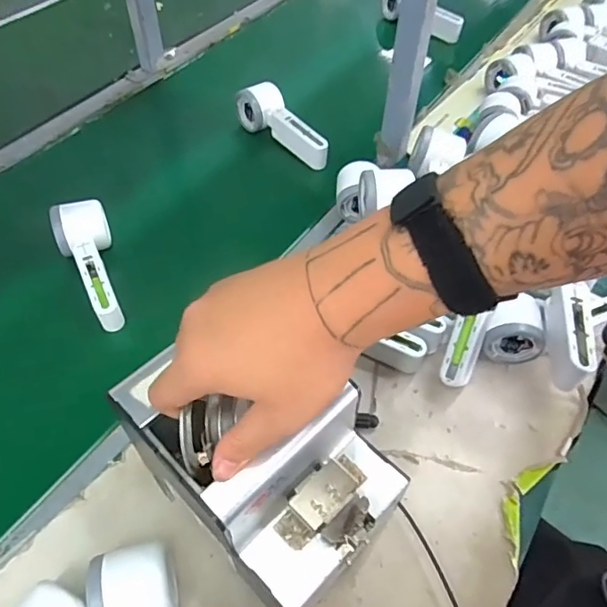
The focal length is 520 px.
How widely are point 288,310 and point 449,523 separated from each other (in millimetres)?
289

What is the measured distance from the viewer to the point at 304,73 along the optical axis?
1.280 metres

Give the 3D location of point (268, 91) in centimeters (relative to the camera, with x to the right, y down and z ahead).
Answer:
(-5.3, -31.9, 78.7)

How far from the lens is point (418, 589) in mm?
410

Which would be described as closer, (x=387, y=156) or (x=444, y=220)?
(x=444, y=220)

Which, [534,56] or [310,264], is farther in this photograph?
[534,56]

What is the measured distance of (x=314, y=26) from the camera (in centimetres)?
135.9

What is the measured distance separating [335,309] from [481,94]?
0.744 m

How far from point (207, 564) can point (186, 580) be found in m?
0.019

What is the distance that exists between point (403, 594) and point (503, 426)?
0.590ft

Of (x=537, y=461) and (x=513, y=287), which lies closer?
(x=513, y=287)

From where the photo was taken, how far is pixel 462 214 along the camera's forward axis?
21.6 cm

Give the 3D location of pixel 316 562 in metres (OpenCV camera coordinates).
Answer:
(0.009, 0.172, 0.348)

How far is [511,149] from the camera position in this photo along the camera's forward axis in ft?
0.698

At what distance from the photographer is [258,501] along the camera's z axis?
326mm

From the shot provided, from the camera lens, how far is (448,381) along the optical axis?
0.496 m

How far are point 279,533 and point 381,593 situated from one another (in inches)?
4.65

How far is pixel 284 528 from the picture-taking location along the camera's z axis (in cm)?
35.9

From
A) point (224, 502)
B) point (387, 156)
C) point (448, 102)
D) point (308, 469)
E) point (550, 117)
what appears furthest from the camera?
point (448, 102)

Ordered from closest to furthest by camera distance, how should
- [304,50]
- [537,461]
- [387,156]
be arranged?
[537,461] → [387,156] → [304,50]

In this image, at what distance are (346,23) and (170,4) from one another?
447 millimetres

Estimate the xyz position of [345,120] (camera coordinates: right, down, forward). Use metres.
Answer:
(0.093, -0.402, 1.154)

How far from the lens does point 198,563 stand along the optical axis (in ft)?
1.371
